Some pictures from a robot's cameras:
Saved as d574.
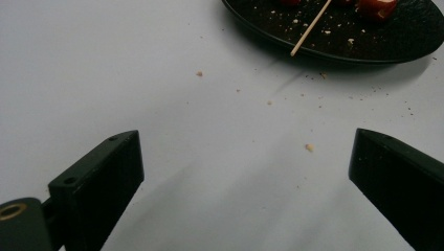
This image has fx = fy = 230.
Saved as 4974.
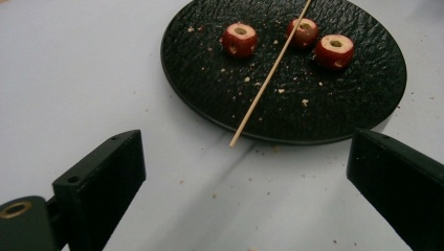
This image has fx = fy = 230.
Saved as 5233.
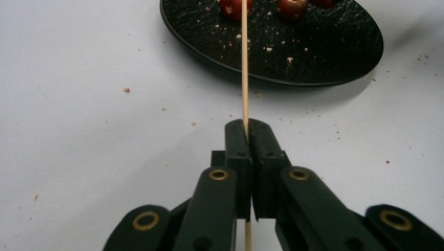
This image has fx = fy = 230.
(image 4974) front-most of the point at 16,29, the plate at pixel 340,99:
the plate at pixel 340,99
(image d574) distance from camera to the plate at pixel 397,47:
18.1 cm
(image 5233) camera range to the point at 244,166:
7.7 cm
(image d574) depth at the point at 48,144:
13.0 cm
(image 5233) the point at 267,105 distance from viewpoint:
17.2 cm
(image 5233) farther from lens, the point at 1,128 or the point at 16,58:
the point at 16,58
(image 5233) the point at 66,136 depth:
13.8 cm
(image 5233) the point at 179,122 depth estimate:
15.3 cm
